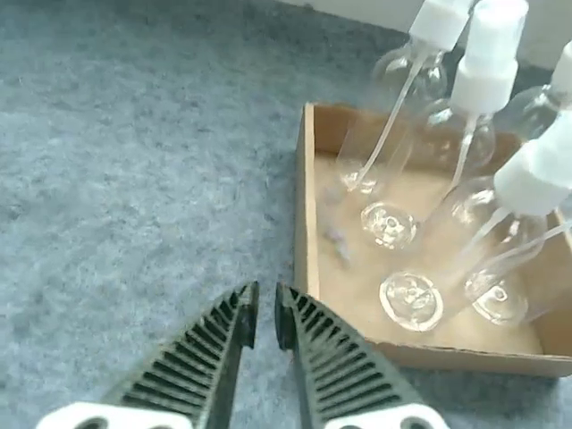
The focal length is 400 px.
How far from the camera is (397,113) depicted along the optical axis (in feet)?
0.721

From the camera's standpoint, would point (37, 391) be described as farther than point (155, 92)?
No

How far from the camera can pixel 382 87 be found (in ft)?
0.718

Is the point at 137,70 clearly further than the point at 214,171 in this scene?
Yes

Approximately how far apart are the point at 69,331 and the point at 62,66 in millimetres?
205

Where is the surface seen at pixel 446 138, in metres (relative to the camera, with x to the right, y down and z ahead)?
(0.071, -0.036, 0.192)

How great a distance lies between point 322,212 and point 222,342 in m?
0.165

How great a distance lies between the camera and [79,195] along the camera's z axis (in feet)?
0.769

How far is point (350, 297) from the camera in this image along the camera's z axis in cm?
22.5

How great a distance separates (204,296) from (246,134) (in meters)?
0.128

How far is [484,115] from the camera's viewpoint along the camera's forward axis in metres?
0.175

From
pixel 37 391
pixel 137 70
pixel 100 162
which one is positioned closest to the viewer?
pixel 37 391

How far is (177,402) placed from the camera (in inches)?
3.13

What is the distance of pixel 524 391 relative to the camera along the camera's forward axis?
21.5 centimetres

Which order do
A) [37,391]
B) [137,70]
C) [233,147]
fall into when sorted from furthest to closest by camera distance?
[137,70] → [233,147] → [37,391]

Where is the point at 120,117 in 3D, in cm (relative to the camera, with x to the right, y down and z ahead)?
(-12.0, -6.7, 27.7)

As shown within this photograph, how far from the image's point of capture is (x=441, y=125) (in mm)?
190

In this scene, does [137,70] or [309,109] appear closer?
[309,109]

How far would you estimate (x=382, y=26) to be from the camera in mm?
420

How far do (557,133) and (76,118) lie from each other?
0.890 ft

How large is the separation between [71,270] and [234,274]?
0.082 metres

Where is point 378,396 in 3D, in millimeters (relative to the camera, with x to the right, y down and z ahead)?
(17, 37, 82)

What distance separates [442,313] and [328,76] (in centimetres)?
22.1
